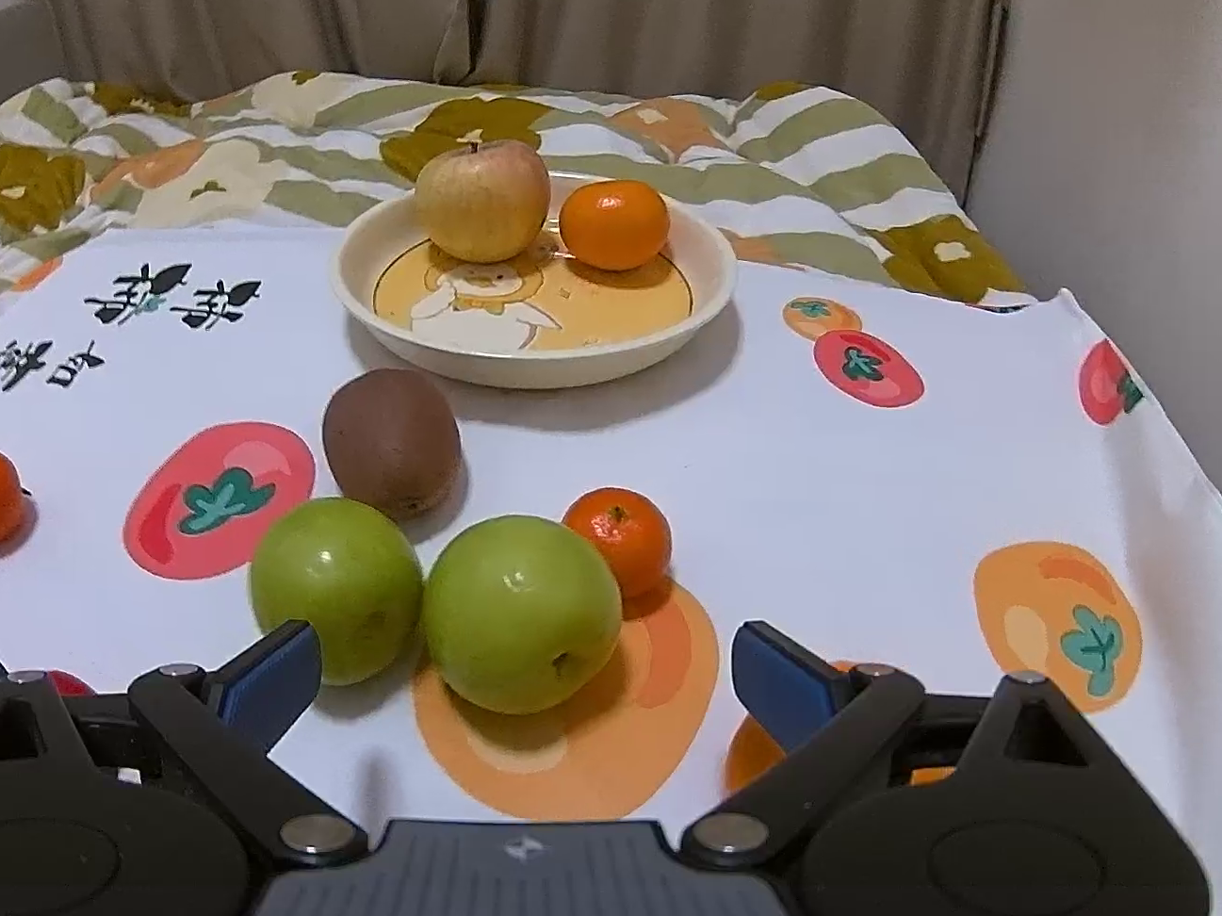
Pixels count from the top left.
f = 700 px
Operator: In a top-bottom mirrored copy of this photo, which side shows the kiwi, left or right?
A. left
B. right
Robot: A
Operator: If the box drawn around the small mandarin @ column 619, row 539 is expanded until it covers the kiwi too, which vertical edge of the box stays where it was, the right or left one?
A. right
B. left
Robot: A
Operator: If objects in the photo were listed from top to bottom, which of the small mandarin @ column 619, row 539 or the yellow apple would come later?
A. the small mandarin
B. the yellow apple
Robot: A
Operator: If your eyes travel down the frame, which of the yellow apple or the kiwi is the final one they meet?
A. the yellow apple
B. the kiwi
Robot: B
